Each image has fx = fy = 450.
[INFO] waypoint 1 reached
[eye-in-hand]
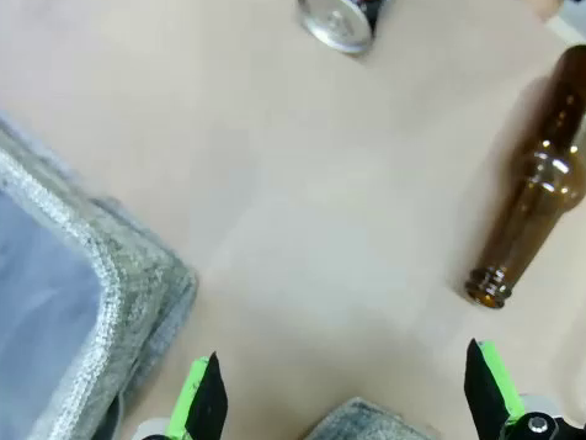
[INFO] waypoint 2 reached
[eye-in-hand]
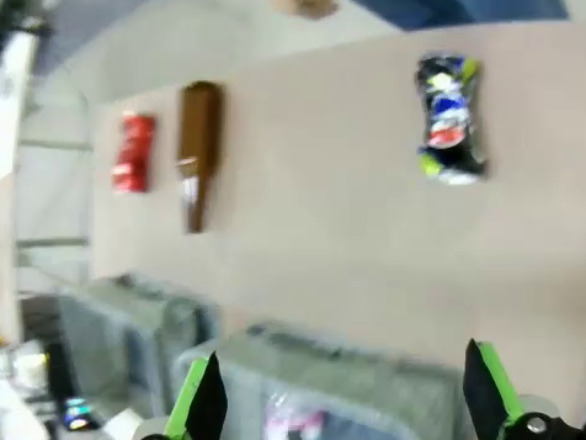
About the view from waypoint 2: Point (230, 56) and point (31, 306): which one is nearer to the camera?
Point (230, 56) is closer.
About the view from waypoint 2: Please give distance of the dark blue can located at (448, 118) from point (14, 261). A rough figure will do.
Looks like 155cm.
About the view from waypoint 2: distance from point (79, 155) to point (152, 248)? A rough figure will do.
~214cm
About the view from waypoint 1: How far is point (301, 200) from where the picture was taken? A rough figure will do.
Depth: 25cm.
